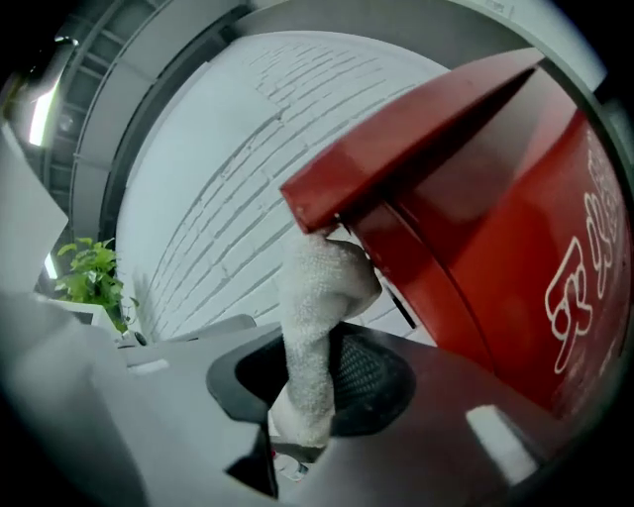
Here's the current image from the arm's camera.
**I'd like the distance from the camera to the spot at column 388, row 343. In centimetres, please.**
6.4

**I'd like the distance from the camera to the white cloth at column 315, row 296. In centimetres, please.**
7.4

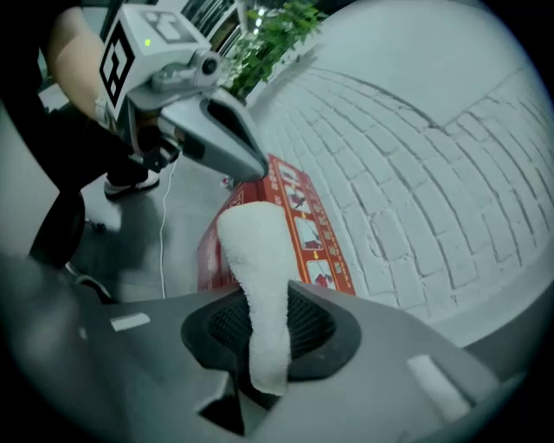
**I'd like the distance from the camera to the fire extinguisher box at column 305, row 227. In centimetres, please.**
23.0

**I'd like the distance from the camera to the cloth at column 253, row 260. In centimetres, please.**
8.6

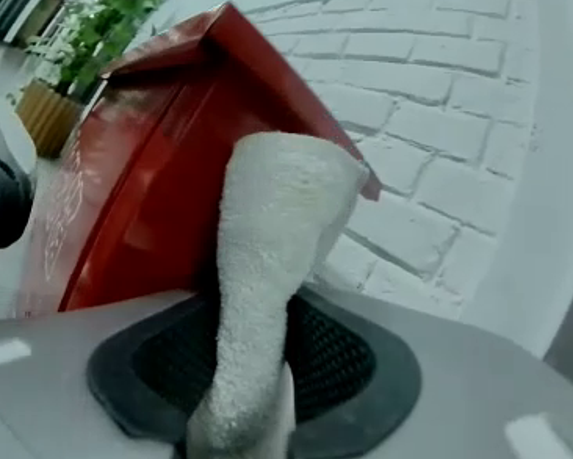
**I'd like the distance from the camera to the spot at column 360, row 206. In centimetres, please.**
26.5

**I'd like the distance from the camera to the spot at column 257, row 334. In centimetres, please.**
8.0

